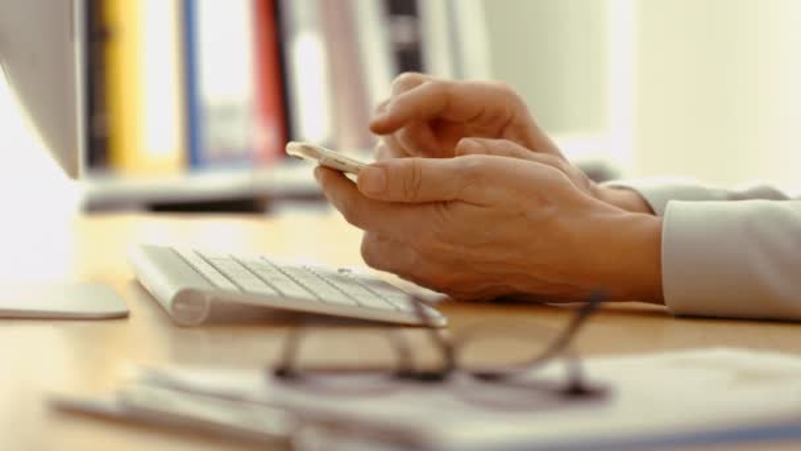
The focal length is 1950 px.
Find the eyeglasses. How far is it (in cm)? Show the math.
Location: (459, 365)
Endpoints: (272, 371), (580, 363)
Span in pixels = √((580 - 272)² + (371 - 363)²) = 308 px
Real span ≈ 12.4 cm
Depth = focal length · real span / span in pixels = 1950 · 12.4 / 308 = 78.5 cm
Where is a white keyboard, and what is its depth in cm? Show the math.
Location: (268, 288)
Endpoints: (133, 269), (444, 317)
Span in pixels = √((444 - 133)² + (317 - 269)²) = 315 px
Real span ≈ 17.2 cm
Depth = focal length · real span / span in pixels = 1950 · 17.2 / 315 = 106.5 cm
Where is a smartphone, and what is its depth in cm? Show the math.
Location: (324, 157)
Endpoints: (286, 145), (364, 166)
Span in pixels = √((364 - 286)² + (166 - 145)²) = 81 px
Real span ≈ 4.6 cm
Depth = focal length · real span / span in pixels = 1950 · 4.6 / 81 = 110.7 cm
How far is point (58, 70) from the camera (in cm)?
113.9
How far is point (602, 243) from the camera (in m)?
1.10
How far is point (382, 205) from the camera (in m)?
1.12
